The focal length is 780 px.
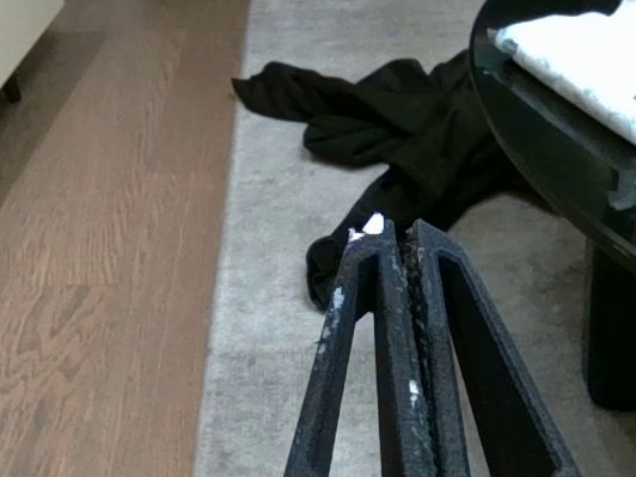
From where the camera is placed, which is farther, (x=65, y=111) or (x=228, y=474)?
(x=65, y=111)

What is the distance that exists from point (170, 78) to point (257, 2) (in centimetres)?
43.9

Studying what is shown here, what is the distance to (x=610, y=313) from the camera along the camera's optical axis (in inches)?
33.18

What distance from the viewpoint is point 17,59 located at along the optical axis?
1384mm

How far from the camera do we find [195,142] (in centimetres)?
139.8

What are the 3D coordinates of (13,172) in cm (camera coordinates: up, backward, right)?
(11.3, -133.9, -51.8)

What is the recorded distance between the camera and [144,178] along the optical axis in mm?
1308

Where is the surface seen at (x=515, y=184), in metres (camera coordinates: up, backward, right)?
(0.082, -1.166, 0.304)

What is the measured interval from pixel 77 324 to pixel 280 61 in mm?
834

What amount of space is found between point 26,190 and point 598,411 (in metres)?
0.951

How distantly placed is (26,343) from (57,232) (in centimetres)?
24.1

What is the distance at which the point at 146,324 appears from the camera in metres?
1.025

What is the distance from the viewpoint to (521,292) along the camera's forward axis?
39.96 inches

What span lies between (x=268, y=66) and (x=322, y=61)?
0.174m

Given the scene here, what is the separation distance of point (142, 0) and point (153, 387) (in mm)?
1322

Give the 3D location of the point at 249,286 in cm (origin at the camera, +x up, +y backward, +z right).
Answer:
(-6.6, -107.7, -9.2)

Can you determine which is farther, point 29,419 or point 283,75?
point 283,75

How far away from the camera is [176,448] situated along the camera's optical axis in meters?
0.862

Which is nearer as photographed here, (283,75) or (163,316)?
(163,316)

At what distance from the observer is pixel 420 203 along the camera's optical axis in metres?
1.106

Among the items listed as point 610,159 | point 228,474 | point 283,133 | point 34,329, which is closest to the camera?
point 610,159

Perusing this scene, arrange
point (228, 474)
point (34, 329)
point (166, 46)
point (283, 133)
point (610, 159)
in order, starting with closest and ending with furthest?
point (610, 159), point (228, 474), point (34, 329), point (283, 133), point (166, 46)

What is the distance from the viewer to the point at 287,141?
1378 mm
